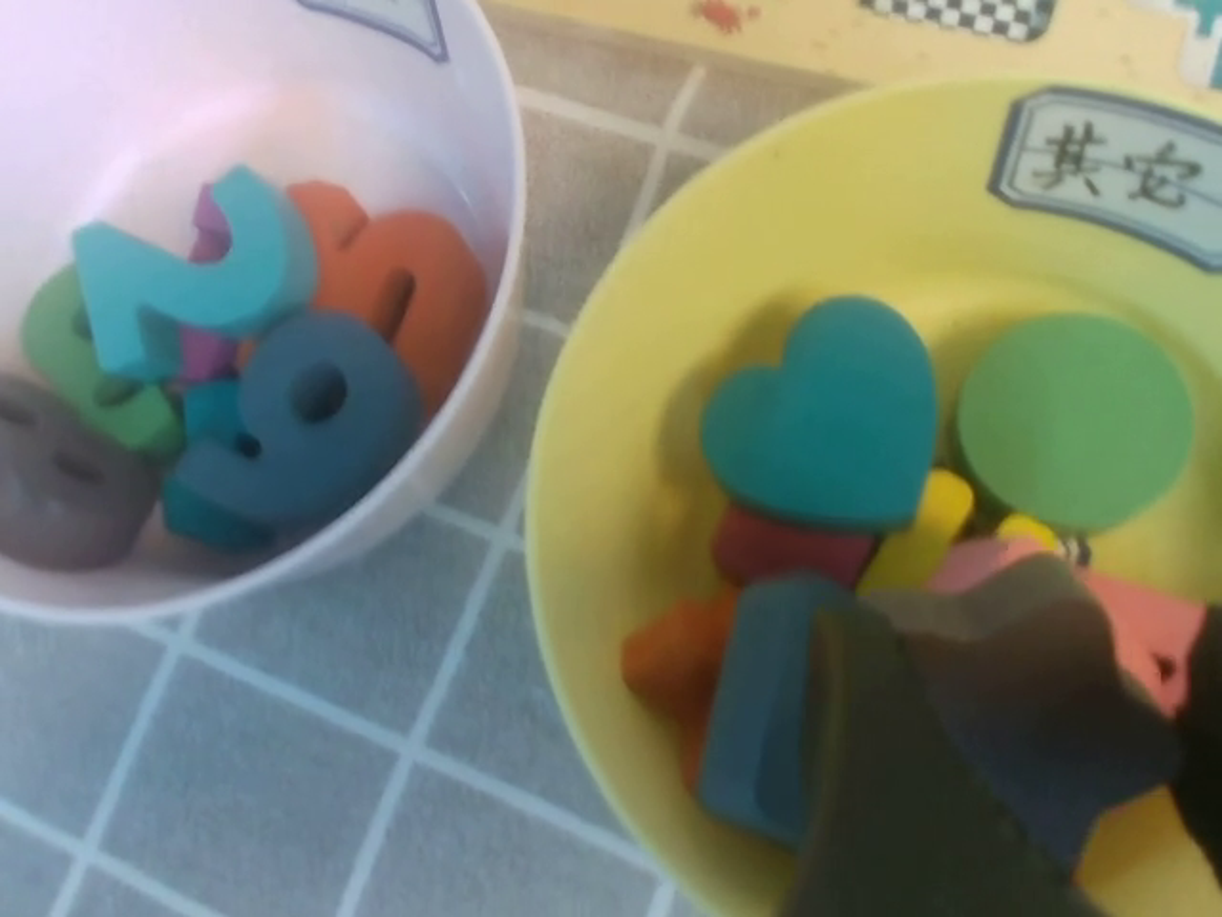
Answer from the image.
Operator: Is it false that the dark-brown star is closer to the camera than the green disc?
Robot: no
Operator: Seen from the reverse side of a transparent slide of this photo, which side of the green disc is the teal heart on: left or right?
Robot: right
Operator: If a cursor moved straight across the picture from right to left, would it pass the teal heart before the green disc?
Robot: no
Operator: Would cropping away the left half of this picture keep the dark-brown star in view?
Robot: yes
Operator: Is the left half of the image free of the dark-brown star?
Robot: yes
